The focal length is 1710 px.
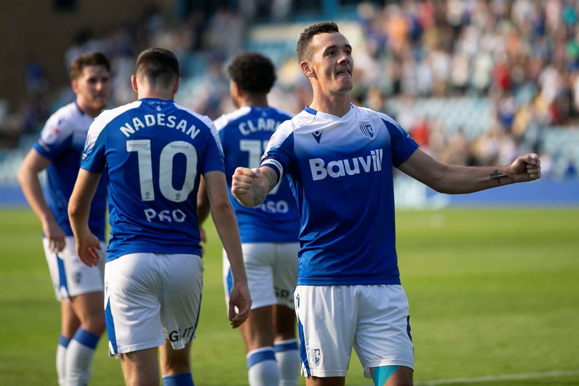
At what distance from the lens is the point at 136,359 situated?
959 centimetres

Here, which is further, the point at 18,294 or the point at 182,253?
the point at 18,294

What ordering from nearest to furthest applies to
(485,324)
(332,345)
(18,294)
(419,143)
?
(332,345), (485,324), (18,294), (419,143)

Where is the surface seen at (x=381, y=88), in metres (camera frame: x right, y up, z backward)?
(3.20, 3.65, -59.75)

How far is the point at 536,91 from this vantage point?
52.8 meters

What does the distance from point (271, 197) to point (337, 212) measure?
3.81 meters

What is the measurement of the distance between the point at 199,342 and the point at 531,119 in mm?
33724

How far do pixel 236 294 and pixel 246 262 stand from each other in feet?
9.51

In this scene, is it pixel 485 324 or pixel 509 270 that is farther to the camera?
pixel 509 270

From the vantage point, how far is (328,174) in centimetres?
917

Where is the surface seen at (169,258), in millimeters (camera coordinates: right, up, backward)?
(-691, -375, -9836)

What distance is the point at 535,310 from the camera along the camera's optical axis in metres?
21.2

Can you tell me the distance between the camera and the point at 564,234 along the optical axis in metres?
36.5

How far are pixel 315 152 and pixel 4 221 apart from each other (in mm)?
39853

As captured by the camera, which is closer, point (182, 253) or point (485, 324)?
point (182, 253)

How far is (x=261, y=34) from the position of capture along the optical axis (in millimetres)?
75187

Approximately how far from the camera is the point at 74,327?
542 inches

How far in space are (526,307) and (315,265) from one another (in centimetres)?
1293

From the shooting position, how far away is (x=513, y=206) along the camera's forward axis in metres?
50.2

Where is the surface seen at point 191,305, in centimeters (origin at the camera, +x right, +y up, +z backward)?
(-58, -66, -1012)

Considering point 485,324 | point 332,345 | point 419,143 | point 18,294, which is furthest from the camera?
point 419,143

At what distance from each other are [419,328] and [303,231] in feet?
33.6

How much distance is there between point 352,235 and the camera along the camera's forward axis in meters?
9.12
